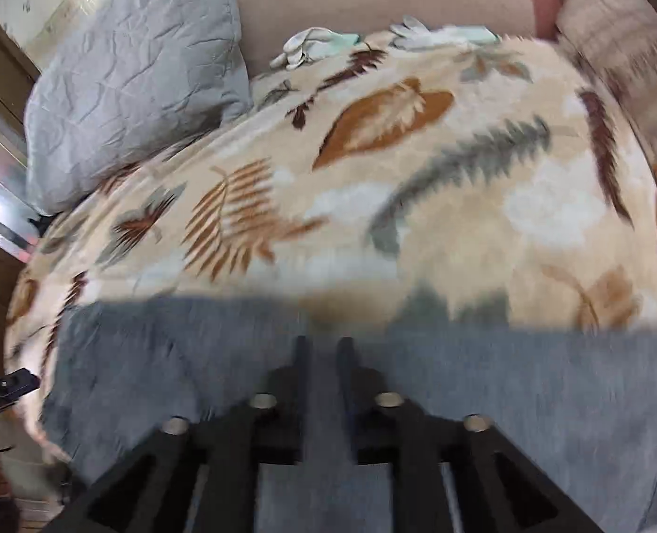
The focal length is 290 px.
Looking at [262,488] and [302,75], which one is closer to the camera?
[262,488]

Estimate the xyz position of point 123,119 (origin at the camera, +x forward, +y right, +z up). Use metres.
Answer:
(0.318, -0.311, 0.228)

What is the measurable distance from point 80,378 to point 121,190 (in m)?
0.32

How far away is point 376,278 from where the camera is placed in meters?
0.19

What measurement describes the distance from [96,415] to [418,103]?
0.44 meters

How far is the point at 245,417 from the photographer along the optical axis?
0.07 metres

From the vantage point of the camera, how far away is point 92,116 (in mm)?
315

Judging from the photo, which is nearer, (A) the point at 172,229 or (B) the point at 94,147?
(A) the point at 172,229

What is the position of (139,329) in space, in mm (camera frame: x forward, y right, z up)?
(181, -142, -48)

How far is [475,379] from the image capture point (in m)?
0.13

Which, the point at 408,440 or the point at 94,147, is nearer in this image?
the point at 408,440

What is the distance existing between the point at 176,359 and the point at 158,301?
0.153 feet

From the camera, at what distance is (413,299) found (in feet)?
0.60

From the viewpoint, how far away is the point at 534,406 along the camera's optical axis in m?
0.11

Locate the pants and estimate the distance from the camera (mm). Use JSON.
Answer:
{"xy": [524, 394], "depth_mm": 115}

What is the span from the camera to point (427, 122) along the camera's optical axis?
0.843ft

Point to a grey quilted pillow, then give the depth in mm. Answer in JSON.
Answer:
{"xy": [134, 83], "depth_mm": 293}

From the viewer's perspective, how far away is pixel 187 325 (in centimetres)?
17.9

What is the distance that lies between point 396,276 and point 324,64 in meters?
0.37
